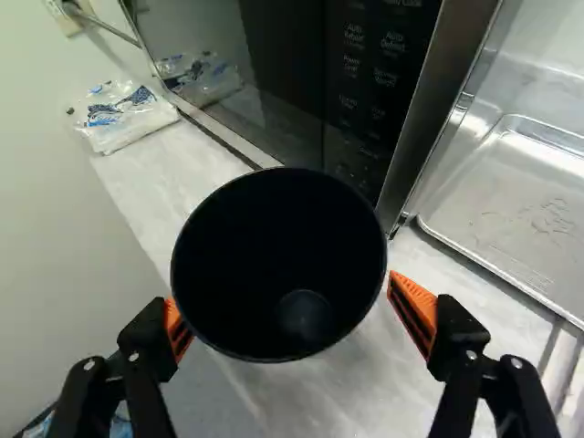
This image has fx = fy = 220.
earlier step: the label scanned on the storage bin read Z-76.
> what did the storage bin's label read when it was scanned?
the storage bin's label read Z-76.
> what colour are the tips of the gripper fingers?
orange with black
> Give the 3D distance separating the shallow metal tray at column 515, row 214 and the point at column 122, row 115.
655 mm
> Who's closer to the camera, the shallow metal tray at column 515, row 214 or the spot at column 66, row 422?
The spot at column 66, row 422
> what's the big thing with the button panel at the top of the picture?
it's a microwave.
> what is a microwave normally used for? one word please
heating
